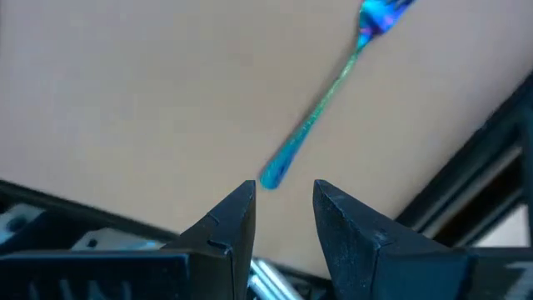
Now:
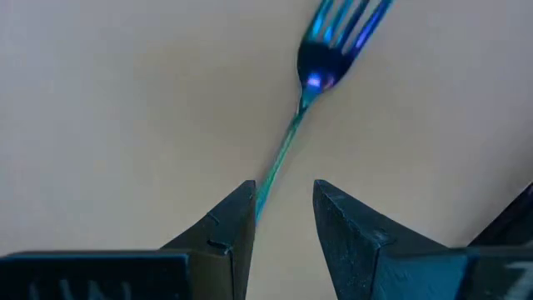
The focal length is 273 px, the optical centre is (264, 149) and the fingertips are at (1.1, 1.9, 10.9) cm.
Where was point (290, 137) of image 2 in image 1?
[340, 77]
